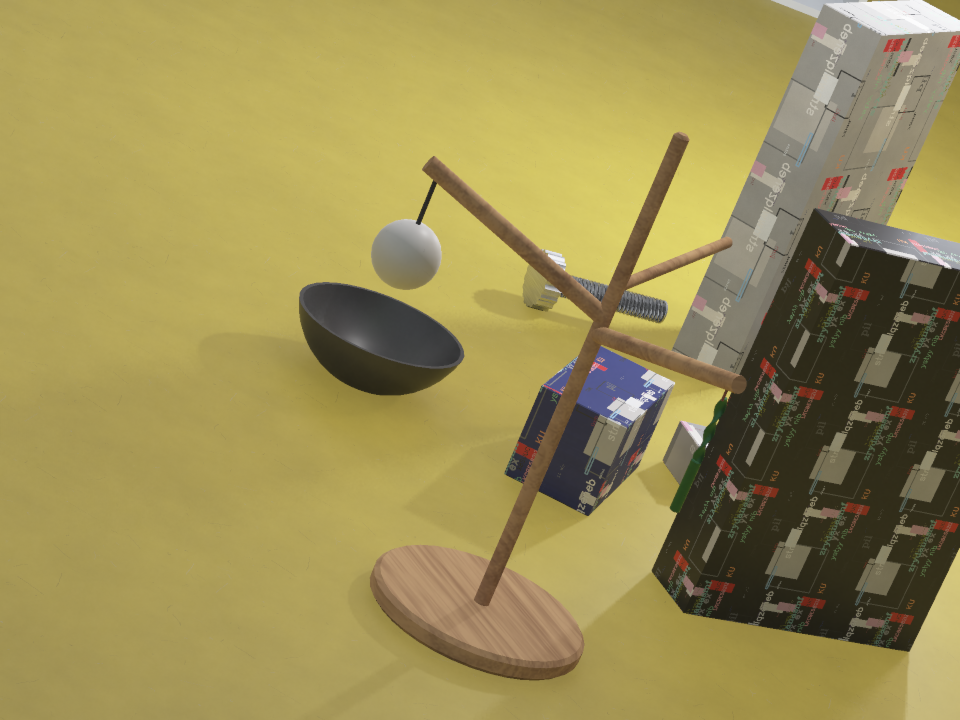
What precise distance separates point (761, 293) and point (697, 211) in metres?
0.446

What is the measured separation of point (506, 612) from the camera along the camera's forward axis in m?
2.155

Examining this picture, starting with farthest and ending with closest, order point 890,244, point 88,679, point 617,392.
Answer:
point 617,392
point 890,244
point 88,679

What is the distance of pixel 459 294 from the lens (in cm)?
270.4

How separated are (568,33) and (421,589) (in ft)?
4.960

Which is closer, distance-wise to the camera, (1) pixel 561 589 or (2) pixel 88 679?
(2) pixel 88 679

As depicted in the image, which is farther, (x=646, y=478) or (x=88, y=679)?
(x=646, y=478)

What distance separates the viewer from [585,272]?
287.3 cm

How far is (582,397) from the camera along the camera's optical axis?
238.3cm

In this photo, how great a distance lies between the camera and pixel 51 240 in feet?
8.125

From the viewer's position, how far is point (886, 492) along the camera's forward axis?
231.0 cm

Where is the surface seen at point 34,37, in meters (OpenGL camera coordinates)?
(-0.374, 0.271, -2.884)

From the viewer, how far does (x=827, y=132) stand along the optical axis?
8.779 feet

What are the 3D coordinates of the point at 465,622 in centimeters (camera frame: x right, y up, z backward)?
(-0.9, -16.2, -211.8)

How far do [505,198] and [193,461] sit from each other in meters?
0.810

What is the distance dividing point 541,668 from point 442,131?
3.459 feet

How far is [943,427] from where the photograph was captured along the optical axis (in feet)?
7.549
